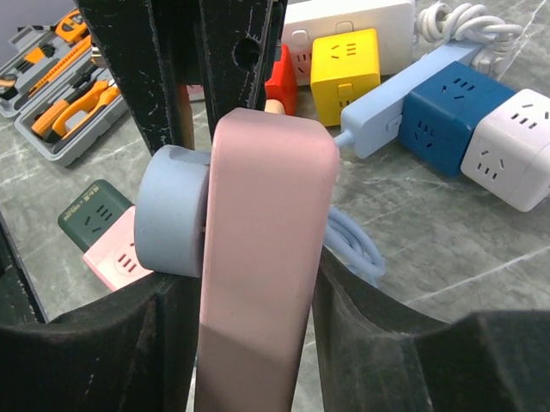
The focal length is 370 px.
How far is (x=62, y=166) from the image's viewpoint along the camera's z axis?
1.413ft

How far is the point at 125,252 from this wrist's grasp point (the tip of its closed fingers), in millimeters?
176

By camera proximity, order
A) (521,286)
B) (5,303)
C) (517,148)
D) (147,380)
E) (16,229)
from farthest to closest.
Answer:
(16,229) → (5,303) → (521,286) → (517,148) → (147,380)

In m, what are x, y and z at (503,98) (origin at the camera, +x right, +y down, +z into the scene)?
(0.170, -0.080, 0.276)

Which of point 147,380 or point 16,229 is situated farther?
point 16,229

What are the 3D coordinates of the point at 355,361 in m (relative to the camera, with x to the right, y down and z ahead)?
(0.015, 0.029, 0.069)

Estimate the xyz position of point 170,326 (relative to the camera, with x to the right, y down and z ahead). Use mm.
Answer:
(-27, 31, 96)

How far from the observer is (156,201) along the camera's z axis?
0.298 feet

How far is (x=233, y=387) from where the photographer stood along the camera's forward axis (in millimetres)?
99

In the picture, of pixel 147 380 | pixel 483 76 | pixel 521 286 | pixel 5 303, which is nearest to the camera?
pixel 147 380

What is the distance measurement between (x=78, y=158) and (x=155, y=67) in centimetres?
39.3

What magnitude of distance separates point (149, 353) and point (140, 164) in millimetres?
365

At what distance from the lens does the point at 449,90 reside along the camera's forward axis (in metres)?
0.288

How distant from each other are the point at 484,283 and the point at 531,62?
0.231 meters

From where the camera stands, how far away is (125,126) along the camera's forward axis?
45.1 centimetres

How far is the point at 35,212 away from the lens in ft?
1.374

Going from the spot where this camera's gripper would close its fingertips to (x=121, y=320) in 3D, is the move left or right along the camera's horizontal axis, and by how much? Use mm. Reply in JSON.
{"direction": "left", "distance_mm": 22}

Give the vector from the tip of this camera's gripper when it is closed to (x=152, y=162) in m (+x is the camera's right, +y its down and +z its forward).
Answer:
(-0.025, -0.029, -0.053)

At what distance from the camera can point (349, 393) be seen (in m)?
0.074

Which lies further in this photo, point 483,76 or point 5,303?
point 5,303

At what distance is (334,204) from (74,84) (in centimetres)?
38.6

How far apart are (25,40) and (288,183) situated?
0.657 meters

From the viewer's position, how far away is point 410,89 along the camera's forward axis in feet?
1.012

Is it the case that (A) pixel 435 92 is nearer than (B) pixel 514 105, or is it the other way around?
(B) pixel 514 105

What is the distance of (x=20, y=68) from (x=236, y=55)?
59.1cm

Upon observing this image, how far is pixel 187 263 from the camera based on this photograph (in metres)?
0.096

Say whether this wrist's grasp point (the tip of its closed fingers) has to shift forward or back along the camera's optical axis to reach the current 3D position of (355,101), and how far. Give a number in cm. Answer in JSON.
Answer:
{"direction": "forward", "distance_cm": 16.0}
